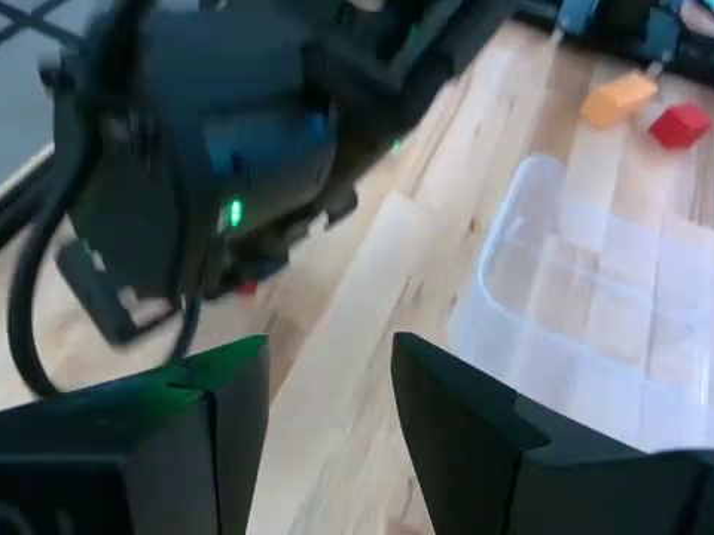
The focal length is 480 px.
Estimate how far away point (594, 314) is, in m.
0.357
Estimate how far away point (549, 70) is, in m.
0.514
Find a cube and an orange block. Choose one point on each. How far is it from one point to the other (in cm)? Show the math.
Cube: pixel (683, 124), depth ≈ 44.2 cm
Orange block: pixel (619, 97), depth ≈ 45.5 cm
Gap across the image ≈ 5.8 cm
Depth gap = 45.5 - 44.2 = 1.3 cm
Distance = √(gap across the image² + depth gap²) = √(5.8² + 1.3²) = 5.9 cm
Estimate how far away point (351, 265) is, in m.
0.364
